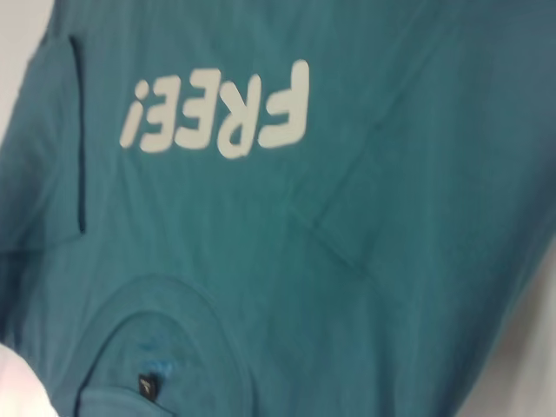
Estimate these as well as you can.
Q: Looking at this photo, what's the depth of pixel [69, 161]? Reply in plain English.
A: Around 43.7 cm.
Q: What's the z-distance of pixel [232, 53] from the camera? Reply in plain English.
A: It's about 33.4 cm away.
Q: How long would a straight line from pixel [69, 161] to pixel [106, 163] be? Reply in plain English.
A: Around 5.1 cm.
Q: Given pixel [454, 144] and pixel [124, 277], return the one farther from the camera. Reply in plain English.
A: That's pixel [124, 277].
